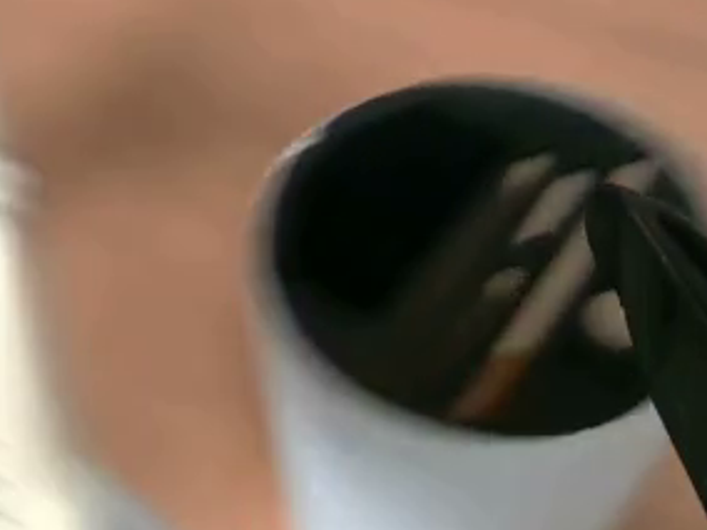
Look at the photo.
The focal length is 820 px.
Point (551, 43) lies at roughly 27 inches from the camera.
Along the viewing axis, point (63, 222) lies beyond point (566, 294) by 12 inches.
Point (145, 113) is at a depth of 25 inches.
